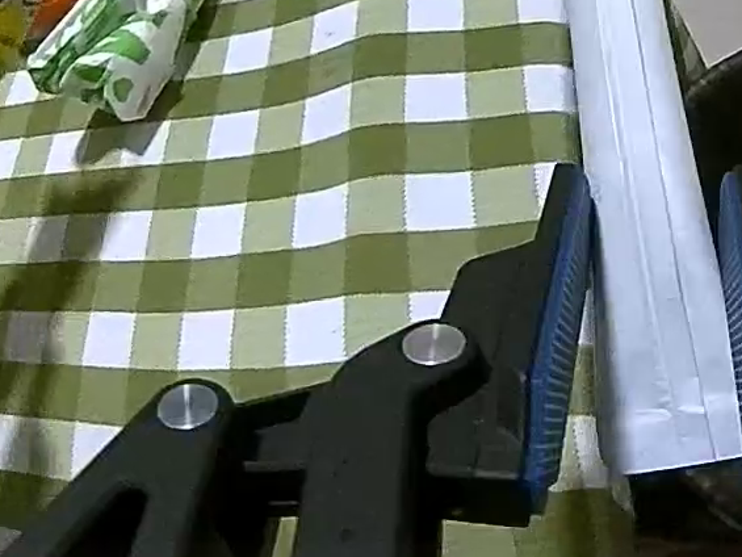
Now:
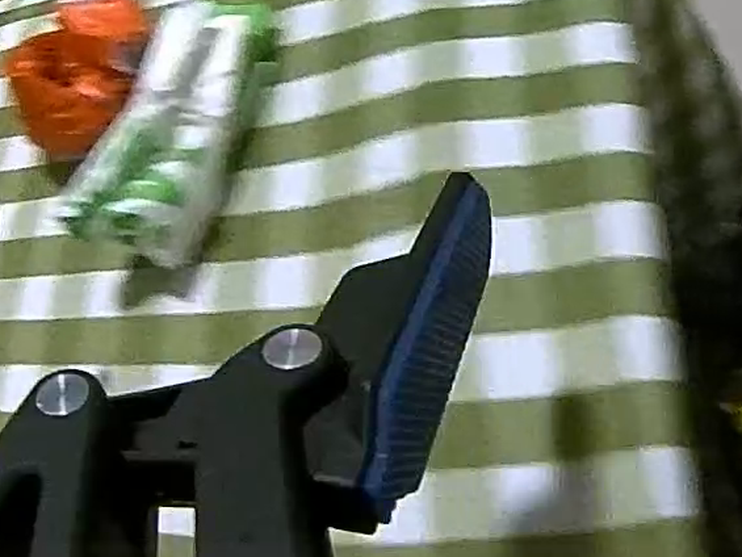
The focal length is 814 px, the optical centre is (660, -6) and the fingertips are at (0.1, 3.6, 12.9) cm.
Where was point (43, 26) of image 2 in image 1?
out of view
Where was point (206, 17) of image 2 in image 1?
out of view
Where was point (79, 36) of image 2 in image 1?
out of view
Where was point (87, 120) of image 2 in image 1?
out of view
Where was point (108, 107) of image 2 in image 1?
out of view
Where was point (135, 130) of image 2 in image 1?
out of view
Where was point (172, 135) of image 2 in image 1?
[139, 1]
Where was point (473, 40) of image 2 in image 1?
out of view
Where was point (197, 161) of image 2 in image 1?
[160, 23]
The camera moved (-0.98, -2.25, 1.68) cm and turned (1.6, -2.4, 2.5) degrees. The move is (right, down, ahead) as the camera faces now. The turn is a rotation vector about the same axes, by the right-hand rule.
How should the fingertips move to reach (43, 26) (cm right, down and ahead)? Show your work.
Same point in image 1: out of view, so can't triangulate
Estimated depth: about 23.5 cm
Right of the camera: about -22.6 cm
Down from the camera: about 1.2 cm
Offset = (right, down, depth) - fingertips = (-22.6, 1.2, 23.5) - (0.1, 3.6, 12.9) = (-22.7, -2.4, 10.6) cm
Would the fingertips close on that exact spot? no
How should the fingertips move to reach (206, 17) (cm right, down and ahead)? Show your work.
Same point in image 1: out of view, so can't triangulate
Estimated depth: about 20.1 cm
Right of the camera: about -12.6 cm
Down from the camera: about 0.6 cm
Offset = (right, down, depth) - fingertips = (-12.6, 0.6, 20.1) - (0.1, 3.6, 12.9) = (-12.7, -3.0, 7.2) cm
Would the fingertips close on that exact spot? no
